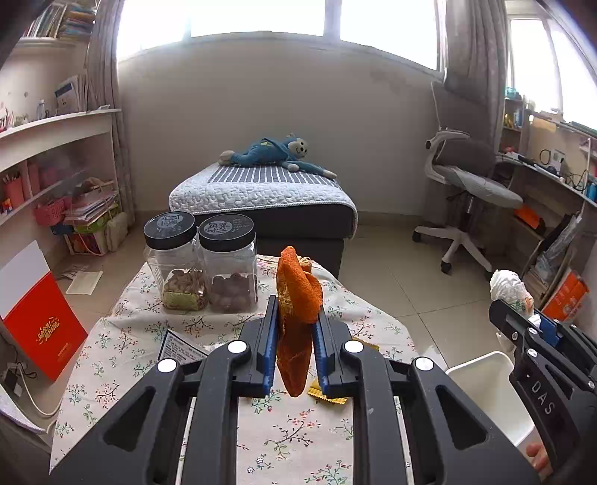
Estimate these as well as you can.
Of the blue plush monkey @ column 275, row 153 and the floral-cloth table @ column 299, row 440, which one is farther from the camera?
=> The blue plush monkey
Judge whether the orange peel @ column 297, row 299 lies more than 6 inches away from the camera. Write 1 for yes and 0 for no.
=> 0
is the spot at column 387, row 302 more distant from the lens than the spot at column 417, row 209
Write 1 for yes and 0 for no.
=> 0
